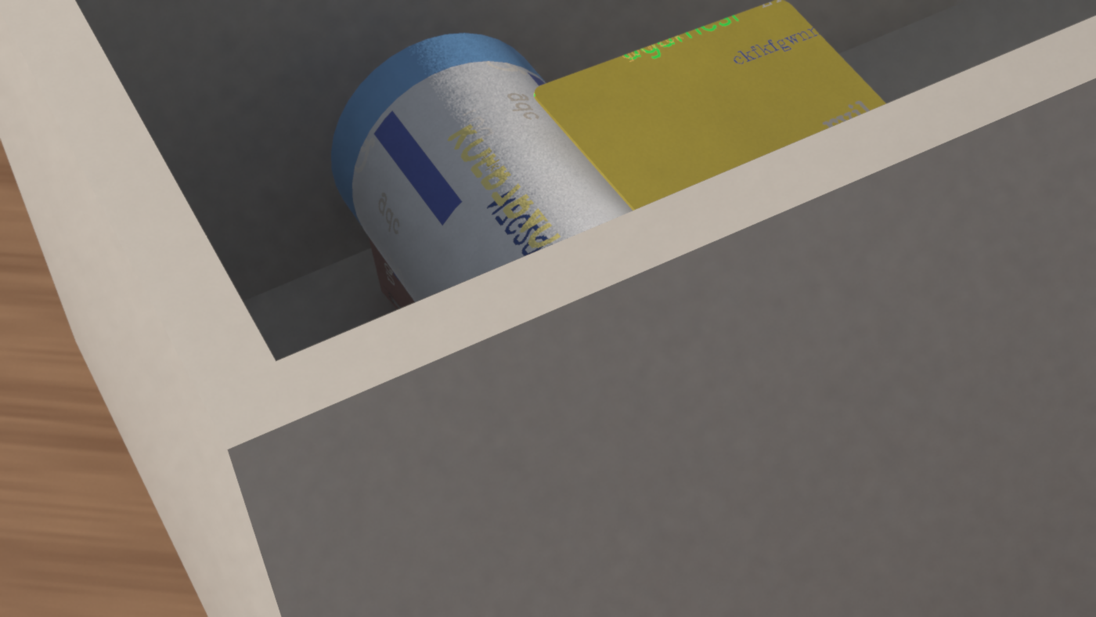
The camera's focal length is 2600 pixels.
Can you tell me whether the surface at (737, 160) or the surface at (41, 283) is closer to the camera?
surface at (737, 160)
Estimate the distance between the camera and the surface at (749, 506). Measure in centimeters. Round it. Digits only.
50
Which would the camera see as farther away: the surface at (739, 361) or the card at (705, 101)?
card at (705, 101)
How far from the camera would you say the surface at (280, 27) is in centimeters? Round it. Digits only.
69
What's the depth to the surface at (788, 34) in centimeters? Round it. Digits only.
67
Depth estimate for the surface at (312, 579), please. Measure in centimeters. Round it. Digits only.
45
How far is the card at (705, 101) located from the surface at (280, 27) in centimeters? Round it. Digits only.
12
